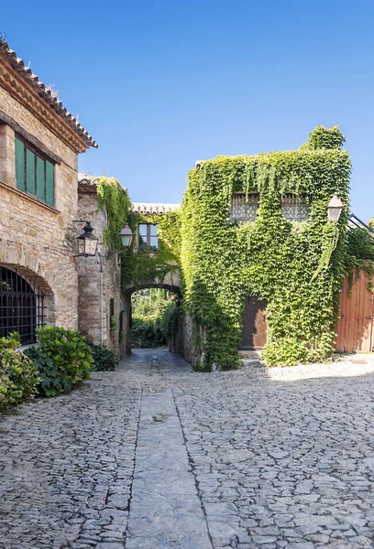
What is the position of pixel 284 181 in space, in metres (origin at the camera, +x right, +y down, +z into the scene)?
(2.72, -2.59, 9.92)

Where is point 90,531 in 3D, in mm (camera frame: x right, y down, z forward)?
(-725, 1927, 2670)

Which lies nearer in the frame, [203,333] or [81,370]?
[81,370]

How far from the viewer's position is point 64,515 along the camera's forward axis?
284 cm

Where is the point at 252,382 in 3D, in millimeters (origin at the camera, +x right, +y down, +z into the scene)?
(1499, 2485, 8148)

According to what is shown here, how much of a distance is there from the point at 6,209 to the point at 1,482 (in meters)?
4.58

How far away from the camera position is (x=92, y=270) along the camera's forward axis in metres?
10.7

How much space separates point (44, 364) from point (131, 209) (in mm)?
8267

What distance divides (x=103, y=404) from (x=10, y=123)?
517 centimetres

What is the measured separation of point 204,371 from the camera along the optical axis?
10453 mm

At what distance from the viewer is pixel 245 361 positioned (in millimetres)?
10164

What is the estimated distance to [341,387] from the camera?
278 inches

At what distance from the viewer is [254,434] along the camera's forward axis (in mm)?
4648

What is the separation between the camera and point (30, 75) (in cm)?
633

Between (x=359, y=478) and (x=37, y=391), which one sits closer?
(x=359, y=478)

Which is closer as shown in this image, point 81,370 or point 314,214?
point 81,370

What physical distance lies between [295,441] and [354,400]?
7.55ft

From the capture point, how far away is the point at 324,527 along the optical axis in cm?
271

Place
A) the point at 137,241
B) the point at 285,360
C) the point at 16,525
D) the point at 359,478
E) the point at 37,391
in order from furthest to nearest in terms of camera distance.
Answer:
1. the point at 137,241
2. the point at 285,360
3. the point at 37,391
4. the point at 359,478
5. the point at 16,525

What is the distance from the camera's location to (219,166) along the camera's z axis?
1002 cm

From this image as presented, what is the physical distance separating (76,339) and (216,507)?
4.63 metres

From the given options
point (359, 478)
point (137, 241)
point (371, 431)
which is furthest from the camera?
point (137, 241)

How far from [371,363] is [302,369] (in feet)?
6.12
